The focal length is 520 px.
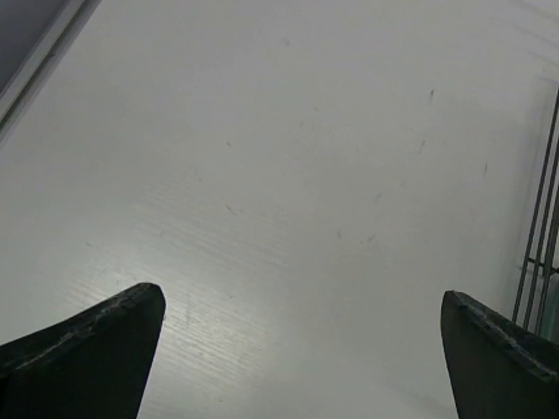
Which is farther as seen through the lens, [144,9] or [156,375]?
[144,9]

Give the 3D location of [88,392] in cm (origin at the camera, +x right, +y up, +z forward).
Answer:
(-3.9, -3.8, 10.6)

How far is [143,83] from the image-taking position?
0.438 metres

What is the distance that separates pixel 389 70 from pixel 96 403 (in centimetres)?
43.0

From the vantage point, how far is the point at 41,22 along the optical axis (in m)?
0.460

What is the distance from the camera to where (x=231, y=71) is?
45.3cm

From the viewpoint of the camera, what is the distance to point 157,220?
0.402m

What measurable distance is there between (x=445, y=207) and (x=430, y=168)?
38 mm

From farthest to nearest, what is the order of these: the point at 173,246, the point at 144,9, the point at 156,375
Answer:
the point at 144,9, the point at 173,246, the point at 156,375

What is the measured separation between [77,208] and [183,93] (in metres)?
0.127

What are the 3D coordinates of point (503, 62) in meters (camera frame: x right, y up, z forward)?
(0.222, 0.146, 0.503)

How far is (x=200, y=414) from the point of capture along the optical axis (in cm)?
36.1

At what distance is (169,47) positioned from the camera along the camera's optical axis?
1.484 feet

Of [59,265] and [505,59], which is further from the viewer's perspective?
[505,59]

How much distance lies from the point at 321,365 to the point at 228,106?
22.5cm

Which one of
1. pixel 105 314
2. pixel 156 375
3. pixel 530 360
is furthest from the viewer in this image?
pixel 156 375

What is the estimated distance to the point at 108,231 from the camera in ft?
1.295

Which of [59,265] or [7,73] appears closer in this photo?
[59,265]

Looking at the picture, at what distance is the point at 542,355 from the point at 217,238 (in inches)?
12.97

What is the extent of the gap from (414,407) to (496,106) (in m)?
0.291

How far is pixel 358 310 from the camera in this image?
1.314ft

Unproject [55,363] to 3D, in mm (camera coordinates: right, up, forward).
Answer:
(-40, -28, 94)

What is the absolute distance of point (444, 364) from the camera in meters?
0.395
